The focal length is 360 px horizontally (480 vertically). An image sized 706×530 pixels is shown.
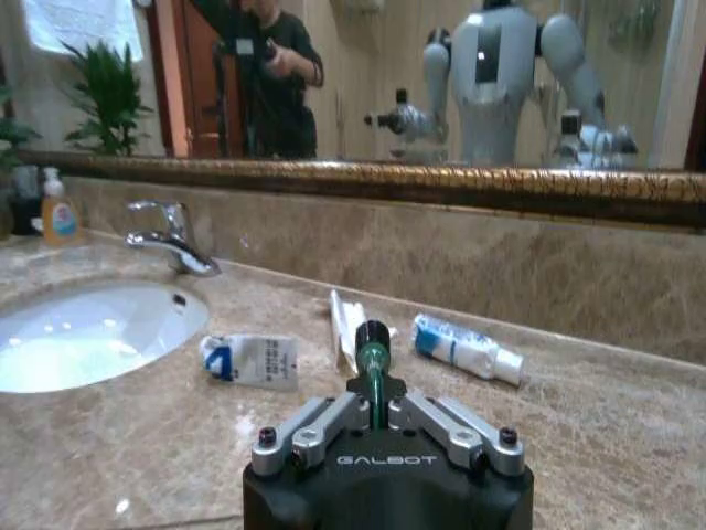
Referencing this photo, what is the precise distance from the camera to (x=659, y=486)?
30.6 cm

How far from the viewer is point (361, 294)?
0.66m

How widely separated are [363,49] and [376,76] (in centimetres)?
17.6

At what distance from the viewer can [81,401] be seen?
1.414 ft

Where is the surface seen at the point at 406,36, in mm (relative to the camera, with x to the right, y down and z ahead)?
(316, -1113, 2253)

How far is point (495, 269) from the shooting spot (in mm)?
543

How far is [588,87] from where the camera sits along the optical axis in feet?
3.87

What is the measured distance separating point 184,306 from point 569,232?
64.3 centimetres

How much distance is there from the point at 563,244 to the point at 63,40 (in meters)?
1.77

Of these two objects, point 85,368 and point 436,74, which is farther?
point 436,74

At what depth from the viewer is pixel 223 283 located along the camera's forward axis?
73.1cm

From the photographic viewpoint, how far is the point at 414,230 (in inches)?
23.30

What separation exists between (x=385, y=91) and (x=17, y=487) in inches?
91.74

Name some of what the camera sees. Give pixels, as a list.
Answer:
- dark cap [372, 332]

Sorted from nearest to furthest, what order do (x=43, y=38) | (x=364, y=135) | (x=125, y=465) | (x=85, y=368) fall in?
(x=125, y=465)
(x=85, y=368)
(x=43, y=38)
(x=364, y=135)

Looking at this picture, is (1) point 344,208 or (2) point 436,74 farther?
(2) point 436,74

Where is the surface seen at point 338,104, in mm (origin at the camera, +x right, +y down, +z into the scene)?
(-124, -839, 2387)

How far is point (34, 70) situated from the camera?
4.315 ft
